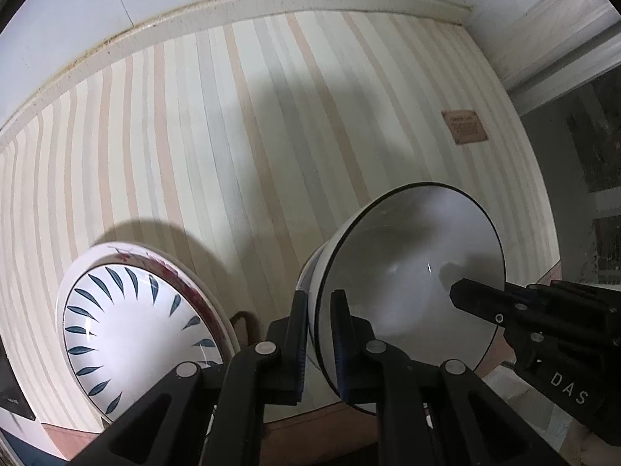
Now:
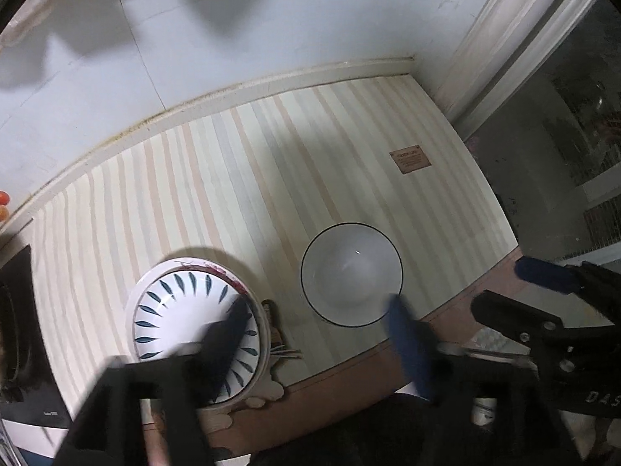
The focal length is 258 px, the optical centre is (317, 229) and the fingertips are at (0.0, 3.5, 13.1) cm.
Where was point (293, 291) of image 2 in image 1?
[284, 303]
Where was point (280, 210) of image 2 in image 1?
[277, 175]
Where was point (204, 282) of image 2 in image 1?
[148, 284]
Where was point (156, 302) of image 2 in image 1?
[90, 302]
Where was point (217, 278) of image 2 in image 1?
[162, 280]
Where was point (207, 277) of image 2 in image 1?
[150, 277]
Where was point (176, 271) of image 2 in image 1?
[109, 263]
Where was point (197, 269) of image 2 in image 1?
[135, 263]
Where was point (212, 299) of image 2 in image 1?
[162, 308]
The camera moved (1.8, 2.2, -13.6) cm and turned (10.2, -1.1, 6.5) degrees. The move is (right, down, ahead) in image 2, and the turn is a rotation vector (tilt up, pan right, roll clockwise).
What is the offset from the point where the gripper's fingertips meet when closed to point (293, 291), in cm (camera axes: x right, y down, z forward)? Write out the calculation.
In image 1: (284, 303)
Lens distortion: small
Without the rotation = (284, 303) rotated by (-10.2, 1.1, -6.5) degrees = (299, 359)
Disparity in y = 359 - 291 = 68 px
Pixels from centre = 359 - 229 = 130 px
Depth = (focal length * move down - pixels from centre * move ahead) / disparity = (258 * 2.2 - 130 * (-13.6)) / 68 = (567.6 - (-1768)) / 68 = 2335.6 / 68 = 34.3 cm
Right of the camera = (x - centre x) * depth / focal length = (293 - 317) * 34.3 / 258 = -3.2 cm
Down from the camera = (y - centre y) * depth / focal length = (291 - 229) * 34.3 / 258 = 8.2 cm
From the fingertips = (right, down, depth) - fingertips = (-3.2, 8.2, 34.3) - (0.0, 3.5, 13.1) = (-3.2, 4.7, 21.2) cm
Is that point where the fingertips would close? no
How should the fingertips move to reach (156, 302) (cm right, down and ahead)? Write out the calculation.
In image 1: (90, 302)
Lens distortion: too large to triangulate
Depth: about 28.4 cm
Right of the camera: about -21.3 cm
Down from the camera: about 9.7 cm
From the fingertips = (right, down, depth) - fingertips = (-21.3, 9.7, 28.4) - (0.0, 3.5, 13.1) = (-21.3, 6.2, 15.3) cm
Is that point where the fingertips would close? no
